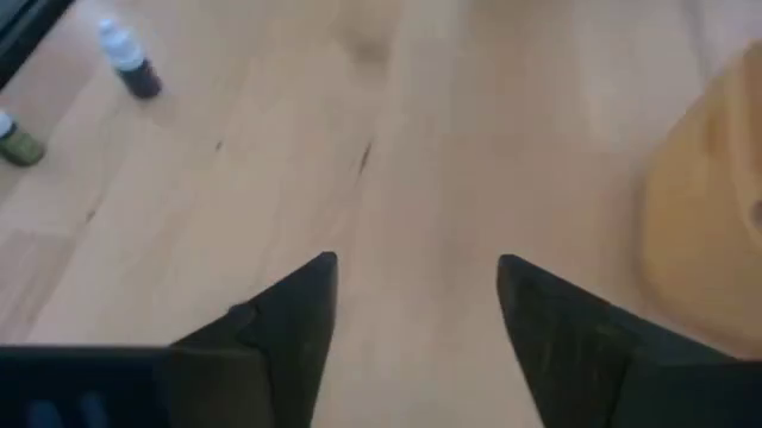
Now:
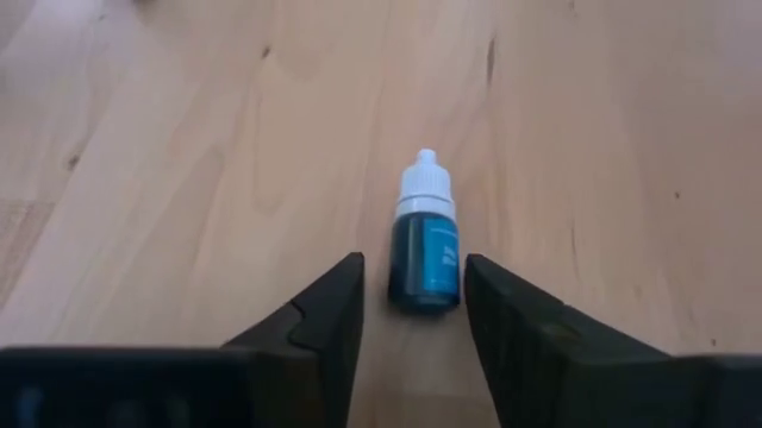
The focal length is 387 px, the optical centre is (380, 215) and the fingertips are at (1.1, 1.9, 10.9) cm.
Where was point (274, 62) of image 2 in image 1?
[224, 151]
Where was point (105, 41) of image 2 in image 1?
[117, 131]
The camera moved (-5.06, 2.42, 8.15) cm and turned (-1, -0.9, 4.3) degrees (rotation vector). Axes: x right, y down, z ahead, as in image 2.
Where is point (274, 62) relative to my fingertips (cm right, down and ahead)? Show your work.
In image 1: (224, 151)
Lens distortion: small
With the camera's turn undone = (224, 151) rotated by (1, 0.9, -4.3) degrees = (226, 156)
Shift in y = 156 - 62 = 94 px
Pixels from centre = 156 - 215 = -59 px
Depth = (focal length · move down - pixels from centre · move ahead) / shift = (387 · 2.42 - (-59) · 8.15) / 94 = (936.54 - (-480.85)) / 94 = 1417.39 / 94 = 15.1 cm
Right of the camera = (x - centre x) · depth / focal length = (274 - 380) · 15.1 / 387 = -4.1 cm
Down from the camera = (y - centre y) · depth / focal length = (62 - 215) · 15.1 / 387 = -6.0 cm
From the fingertips = (right, down, depth) - fingertips = (-4.1, -6.0, 15.1) - (1.1, 1.9, 10.9) = (-5.2, -7.9, 4.2) cm
Would the fingertips close on that exact spot? no
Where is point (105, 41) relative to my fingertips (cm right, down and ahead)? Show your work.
In image 1: (117, 131)
Lens distortion: small
With the camera's turn undone = (117, 131) rotated by (1, 0.9, -4.3) degrees = (119, 144)
Shift in y = 144 - 41 = 103 px
Pixels from centre = 144 - 215 = -71 px
Depth = (focal length · move down - pixels from centre · move ahead) / shift = (387 · 2.42 - (-71) · 8.15) / 103 = (936.54 - (-578.65)) / 103 = 1515.19 / 103 = 14.7 cm
Right of the camera ≈ -10.6 cm
Down from the camera ≈ -6.8 cm
From the fingertips = (right, down, depth) - fingertips = (-10.6, -6.8, 14.7) - (1.1, 1.9, 10.9) = (-11.7, -8.7, 3.8) cm
Would the fingertips close on that exact spot? no
